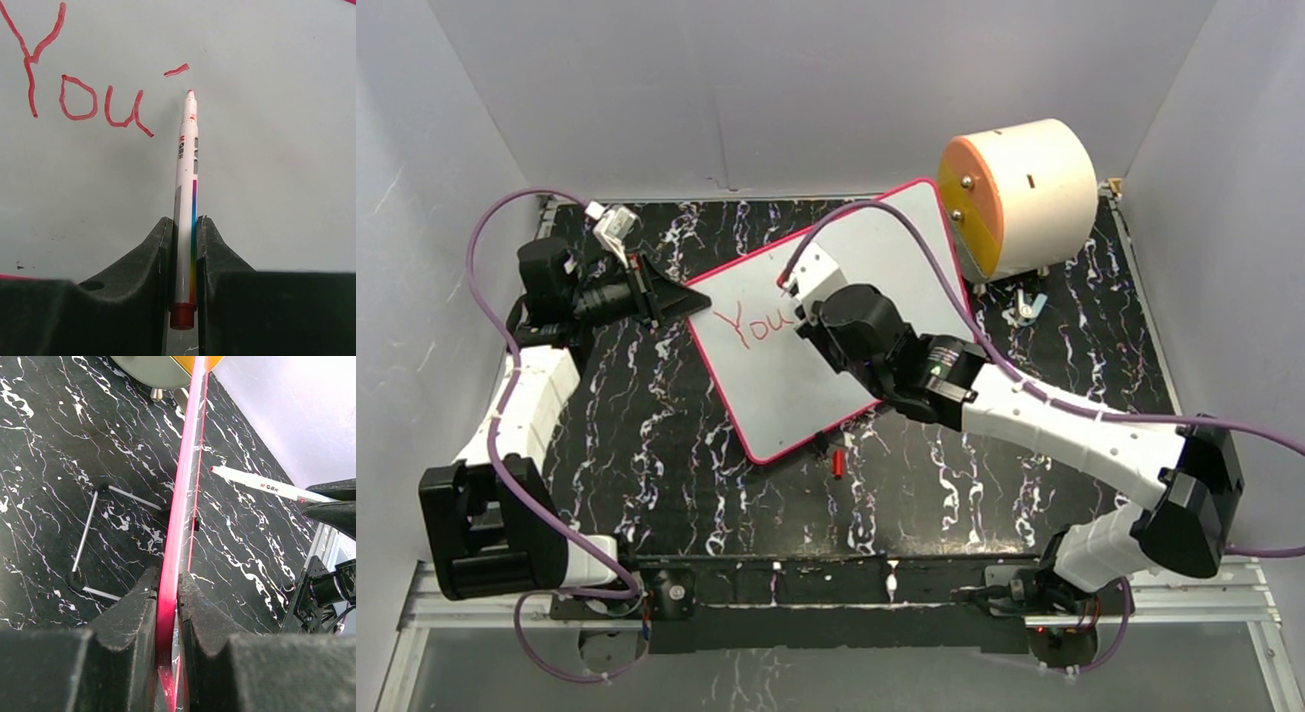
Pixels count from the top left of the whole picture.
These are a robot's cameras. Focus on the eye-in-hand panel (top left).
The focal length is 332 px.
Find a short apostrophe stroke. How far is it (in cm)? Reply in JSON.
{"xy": [177, 70], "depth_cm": 19.4}
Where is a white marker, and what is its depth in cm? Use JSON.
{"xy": [187, 190], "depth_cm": 14.7}
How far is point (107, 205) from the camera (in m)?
0.256
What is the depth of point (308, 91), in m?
0.209
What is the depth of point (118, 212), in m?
0.261
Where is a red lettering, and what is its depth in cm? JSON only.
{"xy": [81, 88], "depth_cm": 19.7}
